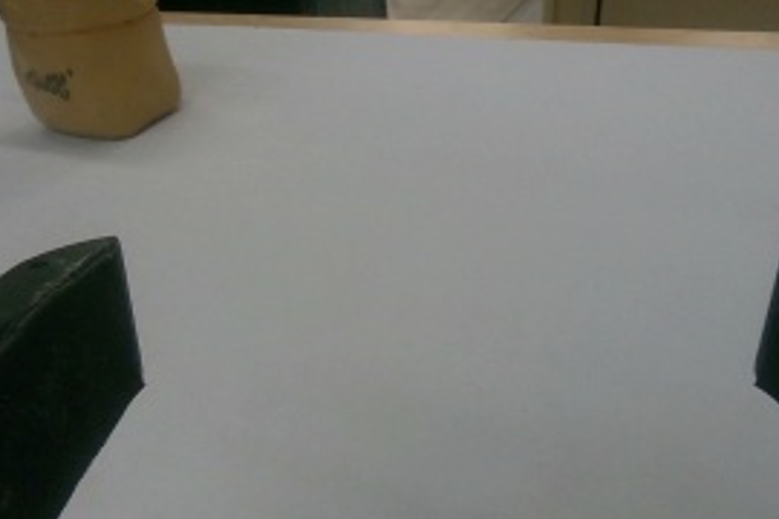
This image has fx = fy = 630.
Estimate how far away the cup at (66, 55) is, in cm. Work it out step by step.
Actual span ≈ 7.9 cm
Edge pixels: (14, 70), (161, 29)
Span in pixels = √((161 − 14)² + (70 − 29)²) = 153 px
Distance from the camera = focal length × actual span / span in pixels = 630 × 7.9 / 153 = 32.5 cm
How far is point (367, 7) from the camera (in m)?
2.065
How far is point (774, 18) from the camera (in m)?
1.371
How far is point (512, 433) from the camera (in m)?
0.164
